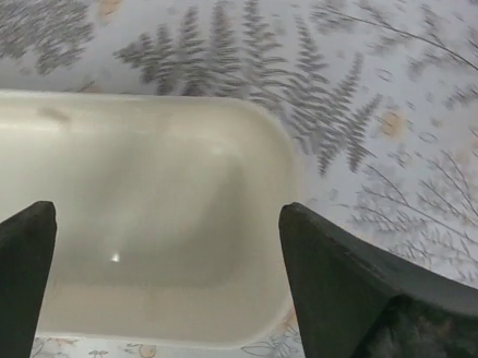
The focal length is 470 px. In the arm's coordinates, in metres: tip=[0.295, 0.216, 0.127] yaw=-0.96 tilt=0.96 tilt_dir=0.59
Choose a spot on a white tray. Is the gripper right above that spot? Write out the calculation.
White tray: pixel (163, 170)
Where the gripper would land: (163, 204)
Gap right in the image ~ 0.000 m
Gap up in the image ~ 0.019 m
Image right, in the arm's axes = (cos(yaw), sin(yaw)) = (cos(-0.96), sin(-0.96)) = (0.574, -0.819)
Image up, in the arm's axes = (-sin(yaw), cos(yaw)) = (0.819, 0.574)
Move = gap right * image right + gap up * image up = 0.000 * (0.574, -0.819) + 0.019 * (0.819, 0.574) = (0.016, 0.011) m
Target = tip + move = (0.295, 0.216) + (0.016, 0.011) = (0.311, 0.227) m
Length of the move = sqrt(0.016**2 + 0.011**2) = 0.019 m
Lined up (within 0.02 m)? 0.019 < 0.02, so yes
